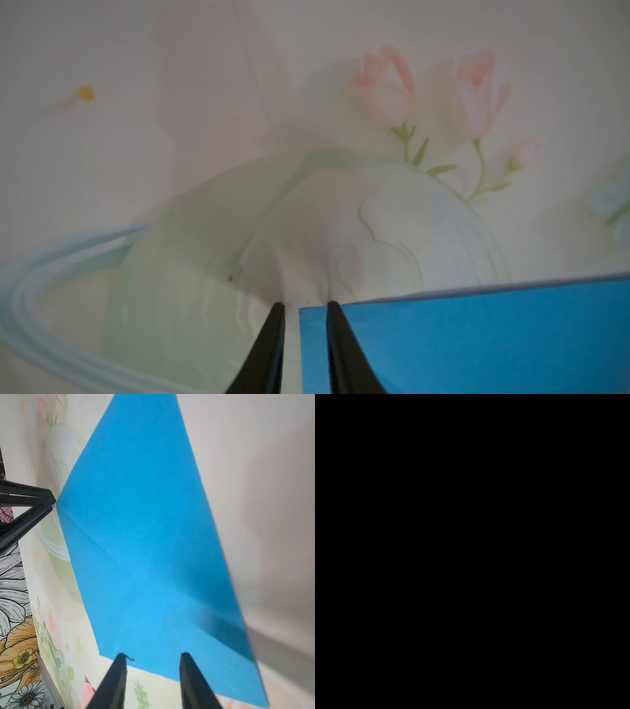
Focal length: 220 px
**Find the distance between the surface at (402, 51) and the camera. Roughly is fine. Tell me briefly.**
79 mm or so.

**What's the spatial distance between the blue paper at (476, 340) and the surface at (460, 193)? Roughly is fine. Tell me briefly.**
Best guess: 73 mm.

**does the blue paper at (476, 340) sit further than 200 mm away from the lens
Return a boolean.**
False

**How far away from the viewer does the surface at (466, 192) sit? Roughly is fine. Tell me briefly.**
Roughly 92 mm.

**distance from camera to the surface at (182, 283)? Roughly is fine. Tell me briefly.**
Roughly 91 mm from the viewpoint.

**Looking at this photo, is the surface at (338, 350) farther from the camera than the surface at (508, 345)? Return a boolean.**
False

